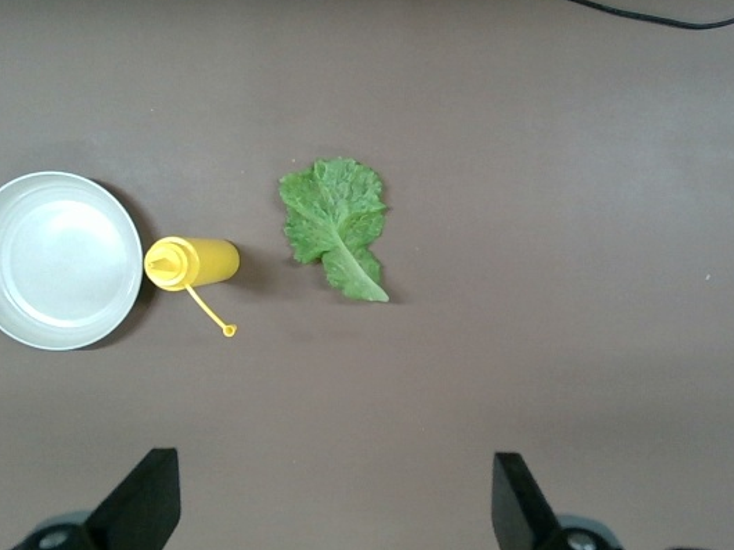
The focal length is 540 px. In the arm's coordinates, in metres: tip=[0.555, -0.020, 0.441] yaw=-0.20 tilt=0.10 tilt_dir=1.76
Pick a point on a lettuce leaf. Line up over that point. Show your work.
Lettuce leaf: at (334, 204)
Going straight down, the gripper lands at: (378, 312)
Gap right in the image ~ -0.045 m
Gap up in the image ~ 0.120 m
Image right, in the arm's axes = (cos(yaw), sin(yaw)) = (cos(-0.20), sin(-0.20)) = (0.980, -0.199)
Image up, in the arm's axes = (-sin(yaw), cos(yaw)) = (0.199, 0.980)
Move = gap right * image right + gap up * image up = -0.045 * (0.980, -0.199) + 0.120 * (0.199, 0.980) = (-0.020, 0.127) m
Target = tip + move = (0.555, -0.020) + (-0.020, 0.127) = (0.535, 0.107) m
Length of the move = sqrt((-0.020)**2 + 0.127**2) = 0.129 m
Lined up before the move (within 0.02 m)? 0.129 >= 0.02, so no
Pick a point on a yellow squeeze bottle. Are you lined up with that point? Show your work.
Yellow squeeze bottle: at (180, 263)
Going straight down, the gripper lands at: (378, 312)
Gap right in the image ~ -0.147 m
Gap up in the image ~ 0.061 m
Image right, in the arm's axes = (cos(yaw), sin(yaw)) = (cos(-0.20), sin(-0.20)) = (0.980, -0.199)
Image up, in the arm's axes = (-sin(yaw), cos(yaw)) = (0.199, 0.980)
Move = gap right * image right + gap up * image up = -0.147 * (0.980, -0.199) + 0.061 * (0.199, 0.980) = (-0.132, 0.089) m
Target = tip + move = (0.555, -0.020) + (-0.132, 0.089) = (0.423, 0.069) m
Length of the move = sqrt((-0.132)**2 + 0.089**2) = 0.159 m
Lined up (within 0.02 m)? 0.159 >= 0.02, so no
